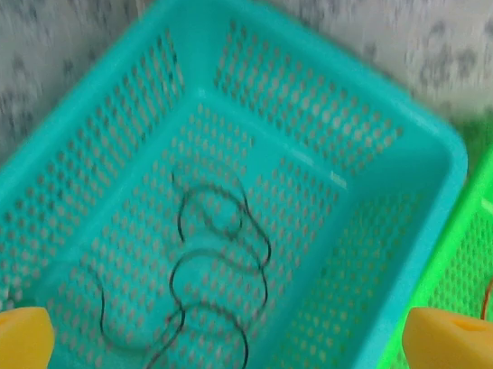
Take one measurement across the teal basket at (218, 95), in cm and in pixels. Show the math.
Real span ~ 26.1 cm
Opposite edges: (47, 118), (373, 367)
Span in the image = sqrt((373 - 47)**2 + (367 - 118)**2) = 410 px
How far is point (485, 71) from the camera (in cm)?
27.1
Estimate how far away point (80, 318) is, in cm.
30.1
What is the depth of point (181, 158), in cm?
34.4
